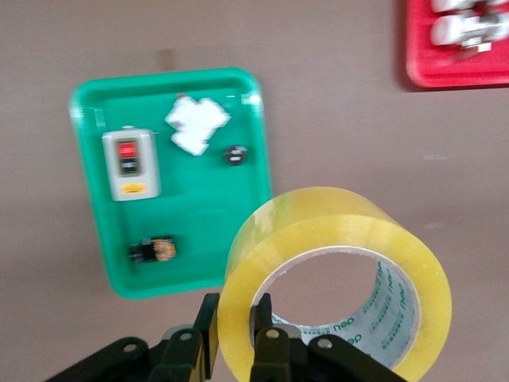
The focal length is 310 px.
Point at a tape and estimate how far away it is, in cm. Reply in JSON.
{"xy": [402, 324], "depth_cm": 15.4}
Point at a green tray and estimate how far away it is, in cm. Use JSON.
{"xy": [207, 196], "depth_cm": 49.9}
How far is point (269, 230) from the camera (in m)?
0.137
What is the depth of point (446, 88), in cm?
52.5
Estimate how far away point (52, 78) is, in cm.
43.7
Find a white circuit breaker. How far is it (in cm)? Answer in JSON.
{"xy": [130, 147], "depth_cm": 42.1}
